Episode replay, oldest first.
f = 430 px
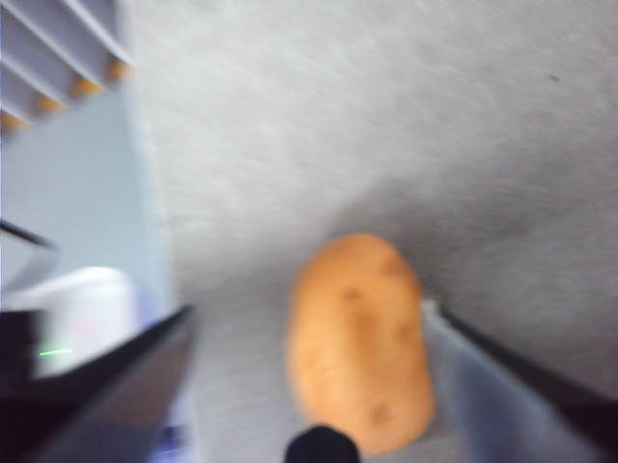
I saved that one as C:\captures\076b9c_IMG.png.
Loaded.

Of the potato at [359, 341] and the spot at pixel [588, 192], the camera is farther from the spot at pixel [588, 192].
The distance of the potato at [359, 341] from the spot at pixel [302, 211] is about 0.109 m.
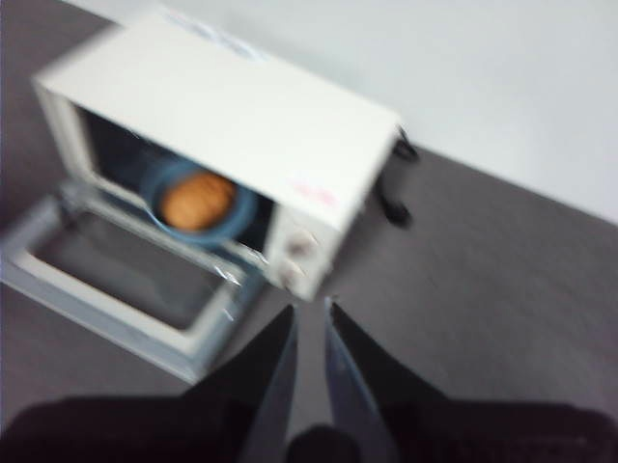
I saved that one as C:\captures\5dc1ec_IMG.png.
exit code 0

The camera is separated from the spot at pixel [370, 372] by 0.089 m.
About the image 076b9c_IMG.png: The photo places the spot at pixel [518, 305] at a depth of 0.209 m.
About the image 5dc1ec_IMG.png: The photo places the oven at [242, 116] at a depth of 0.481 m.
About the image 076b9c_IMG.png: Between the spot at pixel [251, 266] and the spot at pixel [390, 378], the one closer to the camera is the spot at pixel [390, 378].
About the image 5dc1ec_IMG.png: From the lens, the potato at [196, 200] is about 0.494 m away.
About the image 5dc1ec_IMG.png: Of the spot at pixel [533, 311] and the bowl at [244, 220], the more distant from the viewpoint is the spot at pixel [533, 311].
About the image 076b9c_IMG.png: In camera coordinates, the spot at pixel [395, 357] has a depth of 0.162 m.
